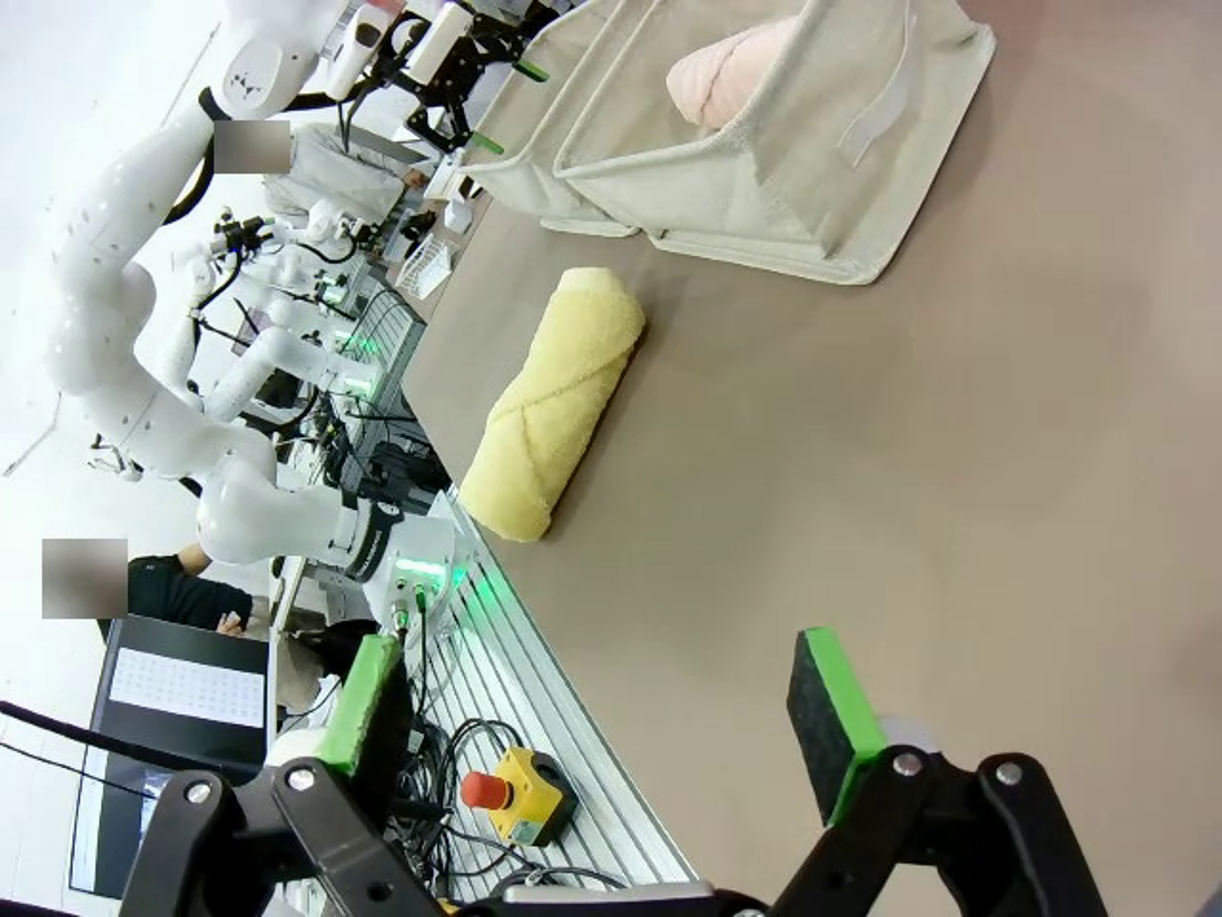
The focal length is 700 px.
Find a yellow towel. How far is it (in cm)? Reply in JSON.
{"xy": [554, 402], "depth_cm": 52.7}
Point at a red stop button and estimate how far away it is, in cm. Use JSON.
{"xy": [518, 795], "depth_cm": 62.5}
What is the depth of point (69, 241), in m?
0.550
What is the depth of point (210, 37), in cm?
351.1
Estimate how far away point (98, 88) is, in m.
3.240
